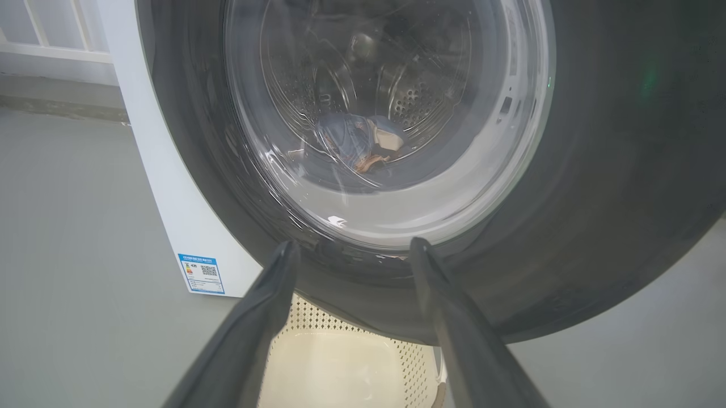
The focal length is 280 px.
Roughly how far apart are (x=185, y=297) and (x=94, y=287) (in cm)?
17.6

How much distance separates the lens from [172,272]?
22.47 inches

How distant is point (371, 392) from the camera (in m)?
0.456

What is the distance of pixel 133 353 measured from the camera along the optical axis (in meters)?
0.439

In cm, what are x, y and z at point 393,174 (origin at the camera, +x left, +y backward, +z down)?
(-4.5, -41.2, -3.6)

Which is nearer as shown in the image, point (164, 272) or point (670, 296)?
point (164, 272)

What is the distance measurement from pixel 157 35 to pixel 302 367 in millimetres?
505

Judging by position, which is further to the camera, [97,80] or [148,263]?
[97,80]

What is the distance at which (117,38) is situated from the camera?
0.280 metres

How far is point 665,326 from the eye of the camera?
26.07 inches

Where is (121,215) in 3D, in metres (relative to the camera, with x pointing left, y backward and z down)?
(0.585, -0.647, 0.041)

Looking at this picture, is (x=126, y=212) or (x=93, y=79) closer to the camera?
(x=126, y=212)

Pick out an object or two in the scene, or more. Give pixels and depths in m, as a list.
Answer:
- blue label sticker (201, 273): 0.487 m

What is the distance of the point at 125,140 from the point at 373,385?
0.997m

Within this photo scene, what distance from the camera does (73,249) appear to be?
56.5cm

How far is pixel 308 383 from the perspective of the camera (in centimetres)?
45.5

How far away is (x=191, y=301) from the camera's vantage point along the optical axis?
0.531 m

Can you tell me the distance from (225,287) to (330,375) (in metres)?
0.248
